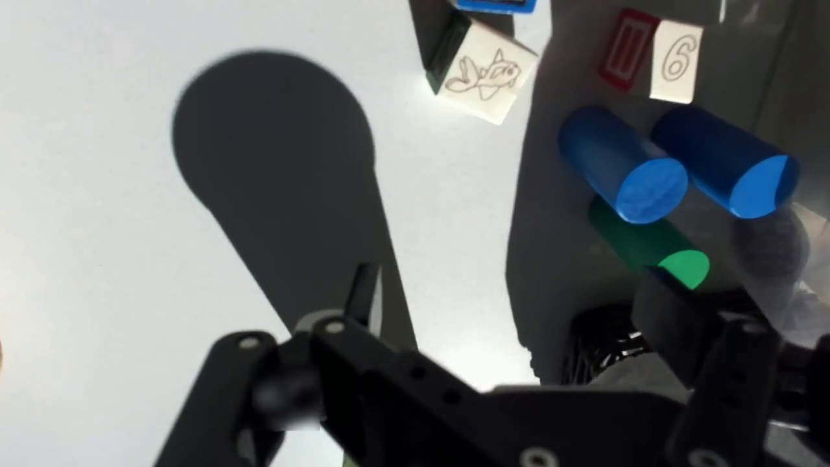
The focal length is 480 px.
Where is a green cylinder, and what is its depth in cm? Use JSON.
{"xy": [642, 240], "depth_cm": 21.9}
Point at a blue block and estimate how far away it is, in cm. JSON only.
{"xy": [619, 162], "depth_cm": 18.7}
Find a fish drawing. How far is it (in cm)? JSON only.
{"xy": [489, 74], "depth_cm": 18.1}
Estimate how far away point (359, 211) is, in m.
0.24
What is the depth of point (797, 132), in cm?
21.4
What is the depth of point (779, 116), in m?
0.23
